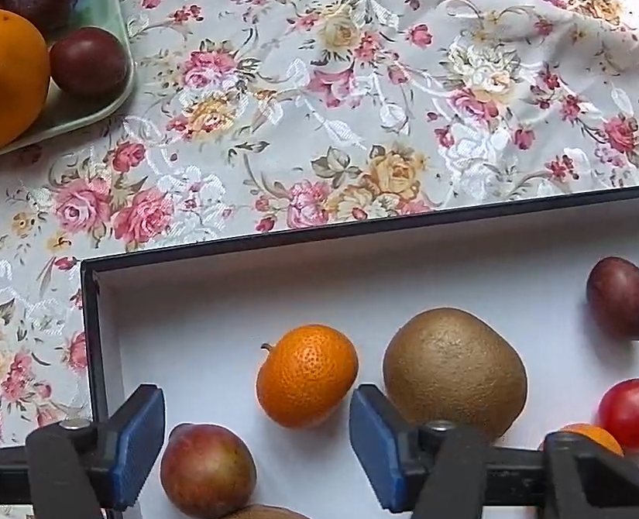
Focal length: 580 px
Q: Where in the image can you see a mandarin?
A: (305,375)
Q: How far away from the viewer does the flowered tabletop at pixel (332,13) sit? Measure in inches. Number only.
A: 11.5
Q: At what distance from the camera does the green tray appear? Measure in inches. Number only.
A: 10.8
Q: what is distance of the point at (331,122) to the camera
Measure in inches. Number only.
A: 10.7
